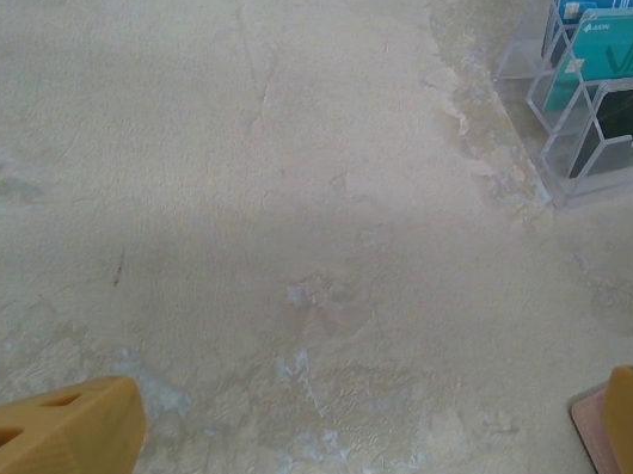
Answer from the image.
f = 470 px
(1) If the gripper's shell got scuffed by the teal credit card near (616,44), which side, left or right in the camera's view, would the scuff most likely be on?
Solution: Right.
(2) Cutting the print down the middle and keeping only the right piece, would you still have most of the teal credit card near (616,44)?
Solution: Yes.
